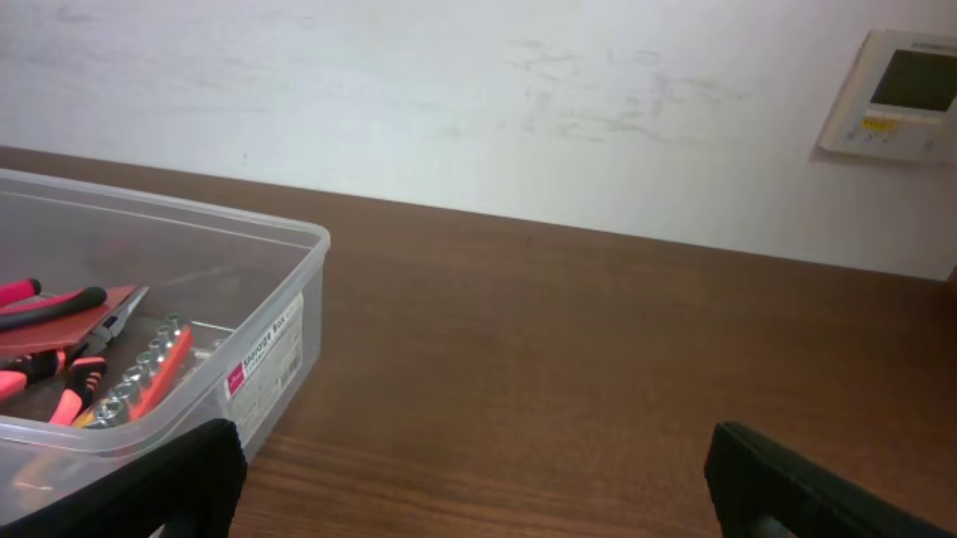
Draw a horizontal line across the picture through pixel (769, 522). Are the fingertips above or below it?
Above
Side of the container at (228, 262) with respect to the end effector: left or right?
Left
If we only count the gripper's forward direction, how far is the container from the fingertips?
0.240 meters
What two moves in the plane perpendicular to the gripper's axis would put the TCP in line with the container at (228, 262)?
0.176 meters left and 0.068 meters down
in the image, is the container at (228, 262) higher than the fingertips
Yes
